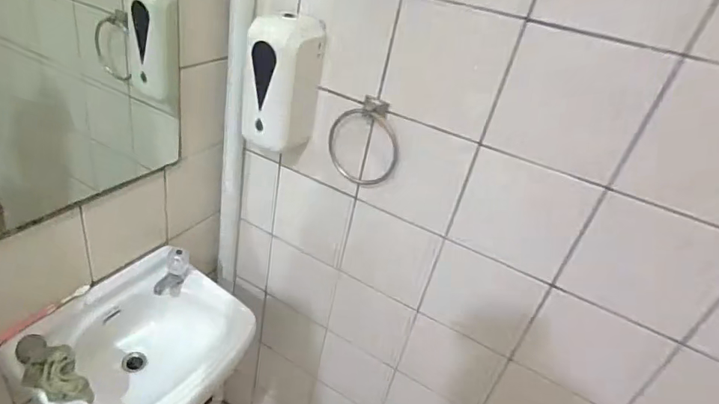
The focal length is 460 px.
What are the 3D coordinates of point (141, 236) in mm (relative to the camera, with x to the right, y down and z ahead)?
(-476, 74, 964)

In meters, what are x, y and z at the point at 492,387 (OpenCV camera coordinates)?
(0.274, 0.389, 0.997)

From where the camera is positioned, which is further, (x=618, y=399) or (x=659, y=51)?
(x=618, y=399)

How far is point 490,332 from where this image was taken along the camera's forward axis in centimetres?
94.9

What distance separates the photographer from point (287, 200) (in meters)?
1.078

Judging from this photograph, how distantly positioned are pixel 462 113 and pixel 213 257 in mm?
721

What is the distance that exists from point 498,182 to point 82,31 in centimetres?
116.5

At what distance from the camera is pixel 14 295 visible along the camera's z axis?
744 mm

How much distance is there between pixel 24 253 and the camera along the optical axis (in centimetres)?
73.6

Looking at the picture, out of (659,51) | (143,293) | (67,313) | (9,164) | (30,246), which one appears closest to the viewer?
(659,51)

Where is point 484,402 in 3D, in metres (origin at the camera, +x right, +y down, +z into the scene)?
(0.266, 0.434, 1.025)

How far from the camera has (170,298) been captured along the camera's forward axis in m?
0.982

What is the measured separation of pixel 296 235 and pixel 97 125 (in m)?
0.769

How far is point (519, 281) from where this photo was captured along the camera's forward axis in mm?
873

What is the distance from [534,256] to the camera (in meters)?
0.844

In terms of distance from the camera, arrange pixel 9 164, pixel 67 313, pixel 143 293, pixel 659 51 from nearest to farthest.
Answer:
pixel 659 51 → pixel 67 313 → pixel 143 293 → pixel 9 164

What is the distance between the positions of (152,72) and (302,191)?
0.422 m

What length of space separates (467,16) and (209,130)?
56.3 centimetres

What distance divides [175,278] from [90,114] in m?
0.693

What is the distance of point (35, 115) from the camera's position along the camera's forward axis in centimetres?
158.1

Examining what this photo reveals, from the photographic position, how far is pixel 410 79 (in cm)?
84.1

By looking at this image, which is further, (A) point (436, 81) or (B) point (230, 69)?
(B) point (230, 69)

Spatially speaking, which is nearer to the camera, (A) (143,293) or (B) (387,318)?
(A) (143,293)
